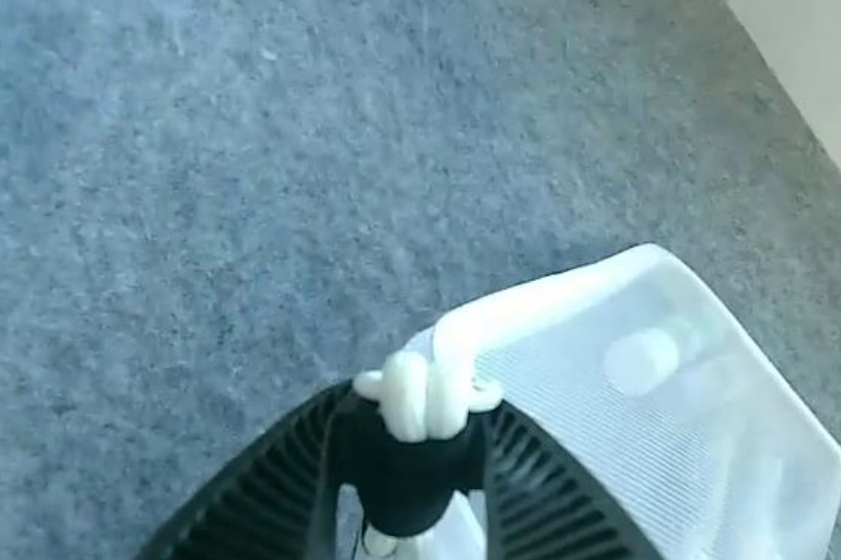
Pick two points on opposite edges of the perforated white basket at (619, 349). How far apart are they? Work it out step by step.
True span ~ 17.0 cm
Edge pixels: (523, 284), (823, 556)
Span in pixels = sqrt((823 - 523)**2 + (556 - 284)**2) = 405 px
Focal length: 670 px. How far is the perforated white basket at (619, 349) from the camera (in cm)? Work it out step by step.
Distance from the camera = focal length * true span / span in pixels = 670 * 17.0 / 405 = 28.1 cm
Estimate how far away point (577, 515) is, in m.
0.09
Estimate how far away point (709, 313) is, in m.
0.30
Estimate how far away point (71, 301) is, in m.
0.19
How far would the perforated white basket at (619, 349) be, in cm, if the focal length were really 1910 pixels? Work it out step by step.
Distance from the camera = focal length * true span / span in pixels = 1910 * 17.0 / 405 = 80.2 cm
